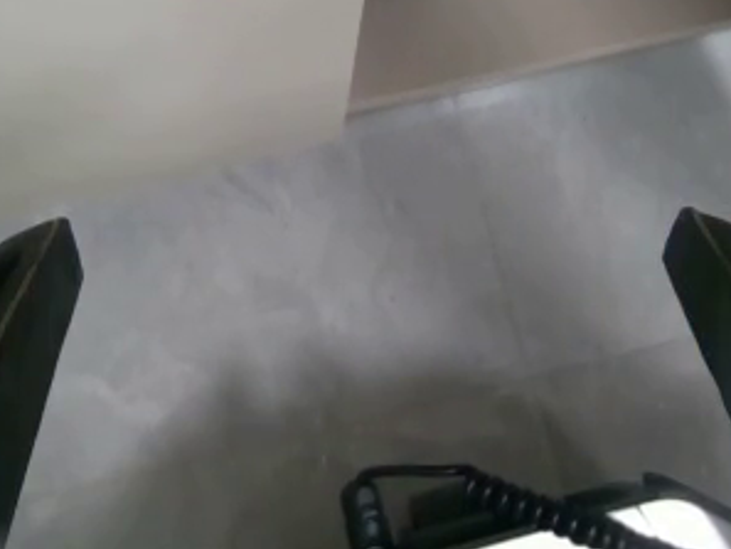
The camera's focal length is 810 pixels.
1. Check whether the distance from the camera to the surface at x=316, y=158 exceeds 40 centimeters. (yes/no)
Yes.
2. Check whether the distance from the camera to the surface at x=131, y=225 exceeds 40 centimeters. (yes/no)
Yes.
3. Check whether the distance from the camera to the surface at x=665, y=498 exceeds 21 centimeters. (yes/no)
Yes.
4. Check whether the distance from the camera to the surface at x=119, y=387 exceeds 96 centimeters. (yes/no)
No.
5. Check whether the distance from the camera to the surface at x=491, y=446 exceeds 200 centimeters. (yes/no)
No.
